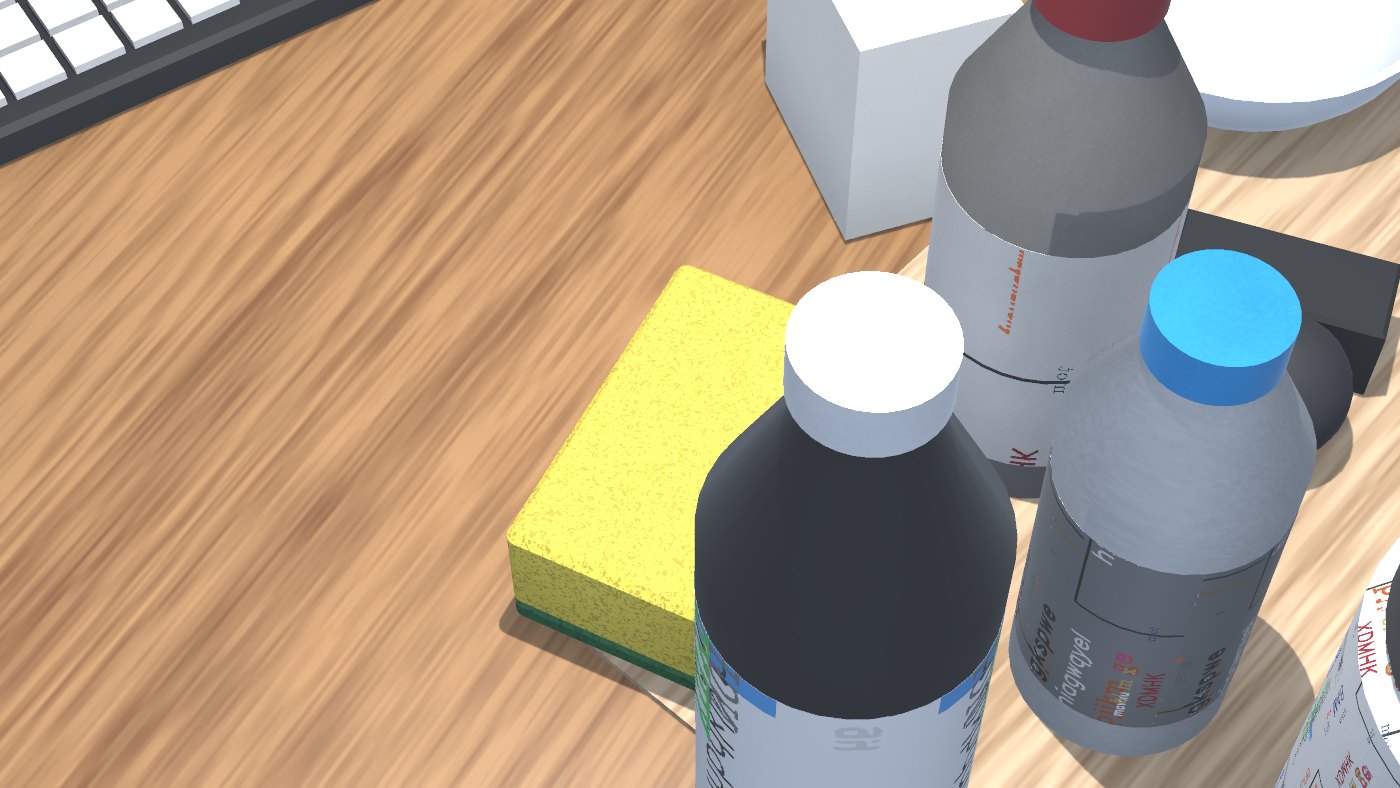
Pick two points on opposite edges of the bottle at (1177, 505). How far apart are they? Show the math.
True size: about 5.3 cm
Edges: (1049, 457), (1284, 546)
Size in pixels = sqrt((1284 - 1049)^2 + (546 - 457)^2) = 251 px
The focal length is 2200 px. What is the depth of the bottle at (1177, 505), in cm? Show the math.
Depth = focal length * true size / size in pixels = 2200 * 5.3 / 251 = 46.5 cm
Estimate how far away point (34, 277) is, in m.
0.628
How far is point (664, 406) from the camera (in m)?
0.552
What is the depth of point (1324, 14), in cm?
67.9
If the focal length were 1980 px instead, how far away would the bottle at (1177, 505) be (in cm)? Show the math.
Depth = focal length * true size / size in pixels = 1980 * 5.3 / 251 = 41.8 cm
